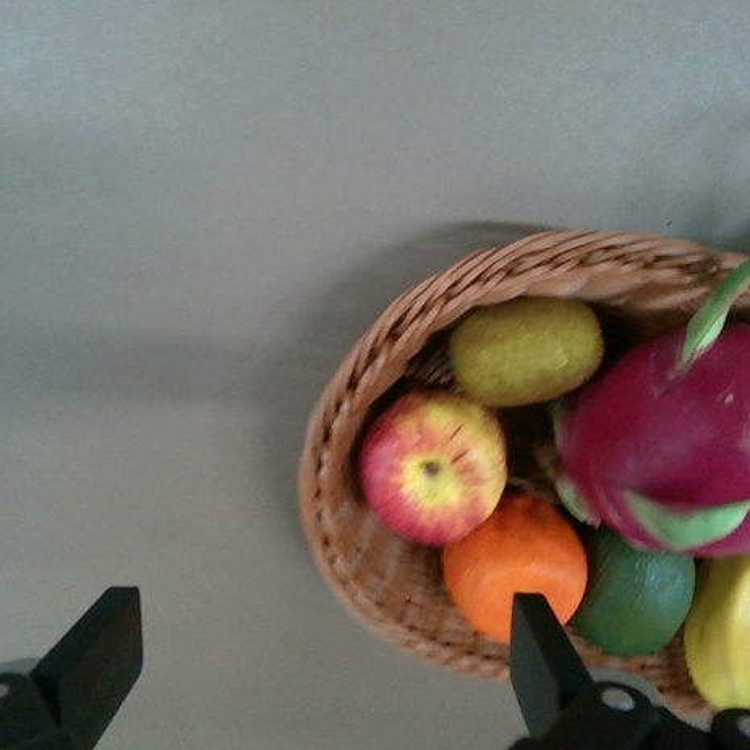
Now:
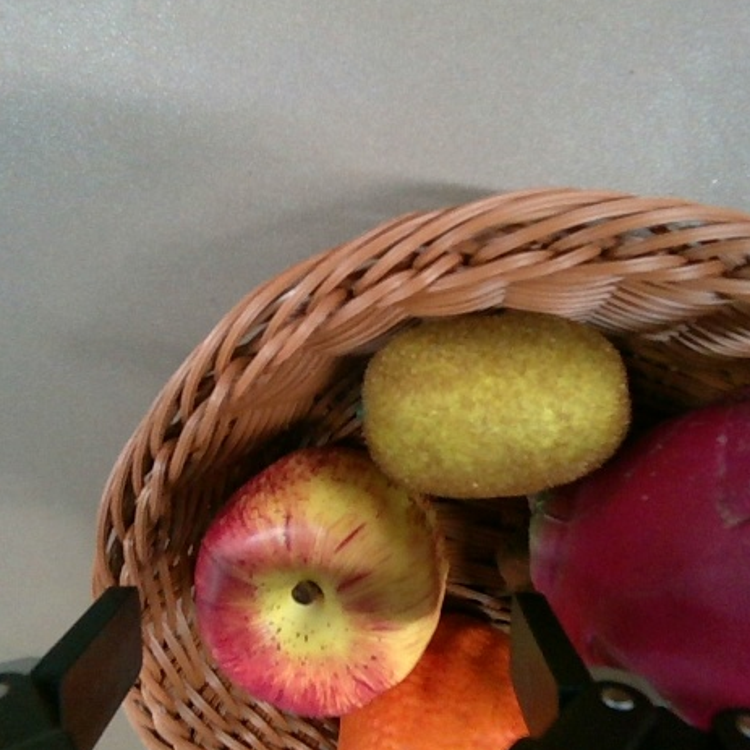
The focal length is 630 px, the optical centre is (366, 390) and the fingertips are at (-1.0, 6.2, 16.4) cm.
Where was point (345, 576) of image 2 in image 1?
[455, 454]
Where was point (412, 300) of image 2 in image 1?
[481, 298]
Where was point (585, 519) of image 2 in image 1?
[585, 408]
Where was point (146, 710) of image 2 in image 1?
[333, 558]
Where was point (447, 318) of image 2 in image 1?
[495, 304]
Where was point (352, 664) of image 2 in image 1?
[462, 506]
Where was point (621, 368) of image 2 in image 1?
[596, 321]
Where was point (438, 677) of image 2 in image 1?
[505, 522]
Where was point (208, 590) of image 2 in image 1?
[375, 474]
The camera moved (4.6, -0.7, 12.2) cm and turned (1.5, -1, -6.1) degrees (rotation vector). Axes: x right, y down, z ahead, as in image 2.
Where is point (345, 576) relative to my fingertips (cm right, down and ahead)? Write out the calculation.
Match in image 1: (455, 454)
Lens distortion: small
Without the rotation = (455, 454) rotated by (-1.5, 1, 6.1) degrees = (458, 481)
Shift in x = 458 − 345 = 113 px
Pixels from centre = 458 − 366 = 92 px
Depth = (focal length × move right − pixels from centre × move ahead) / shift = (630 × 4.6 − 92 × 12.2) / 113 = (2898 − 1122.4) / 113 = 1775.6 / 113 = 15.7 cm
Right of the camera = (x − centre x) × depth / focal length = (345 − 366) × 15.7 / 630 = -0.5 cm
Down from the camera = (y − centre y) × depth / focal length = (576 − 390) × 15.7 / 630 = 4.6 cm
From the fingertips = (right, down, depth) − fingertips = (-0.5, 4.6, 15.7) − (-1.0, 6.2, 16.4) = (0.5, -1.6, -0.7) cm
Between the fingers? maybe
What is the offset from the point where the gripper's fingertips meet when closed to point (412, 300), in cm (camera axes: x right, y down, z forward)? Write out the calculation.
Match in image 1: (481, 298)
Lens distortion: small
Without the rotation = (481, 298) rotated by (-1.5, 1, 6.1) degrees = (500, 328)
Shift in x = 500 − 412 = 88 px
Pixels from centre = 500 − 366 = 134 px
Depth = (focal length × move right − pixels from centre × move ahead) / shift = (630 × 4.6 − 134 × 12.2) / 88 = (2898 − 1634.8) / 88 = 1263.2 / 88 = 14.4 cm
Right of the camera = (x − centre x) × depth / focal length = (412 − 366) × 14.4 / 630 = 1.1 cm
Down from the camera = (y − centre y) × depth / focal length = (300 − 390) × 14.4 / 630 = -2.1 cm
From the fingertips = (right, down, depth) − fingertips = (1.1, -2.1, 14.4) − (-1.0, 6.2, 16.4) = (2.1, -8.3, -2.0) cm
Between the fingers? no
